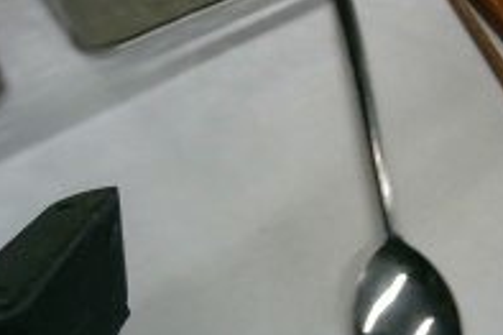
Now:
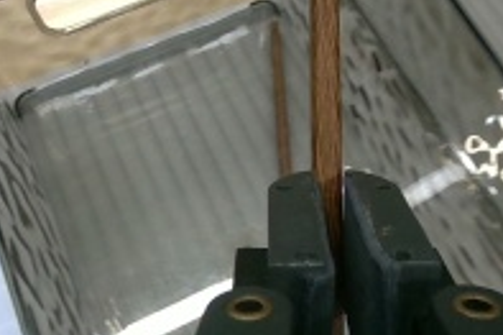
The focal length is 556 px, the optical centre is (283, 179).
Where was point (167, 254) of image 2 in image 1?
out of view
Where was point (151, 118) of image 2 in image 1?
out of view
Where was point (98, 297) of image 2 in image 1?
out of view
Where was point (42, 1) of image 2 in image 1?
out of view
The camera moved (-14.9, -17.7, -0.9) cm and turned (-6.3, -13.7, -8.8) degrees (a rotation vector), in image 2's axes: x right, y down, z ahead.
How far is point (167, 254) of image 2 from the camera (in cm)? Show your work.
Match in image 1: out of view, so can't triangulate
Estimated depth ≈ 25.3 cm
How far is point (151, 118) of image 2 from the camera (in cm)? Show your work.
Match in image 1: out of view, so can't triangulate
Estimated depth ≈ 27.9 cm
